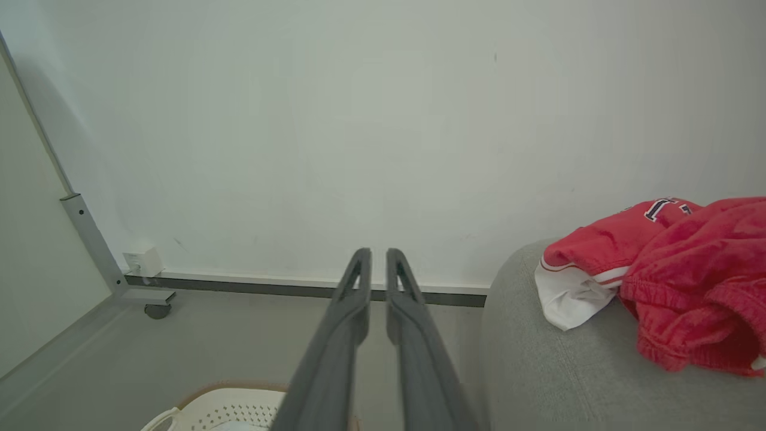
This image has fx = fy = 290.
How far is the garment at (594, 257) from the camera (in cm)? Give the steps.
Real size ≈ 16.1 cm
Edges: (543, 311), (649, 201)
Apparent size = √((649 - 543)² + (311 - 201)²) = 153 px
Depth = focal length · real size / apparent size = 290 · 16.1 / 153 = 30.5 cm
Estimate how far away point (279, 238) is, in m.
0.809
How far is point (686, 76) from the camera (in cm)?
48.0
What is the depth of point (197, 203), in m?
0.804
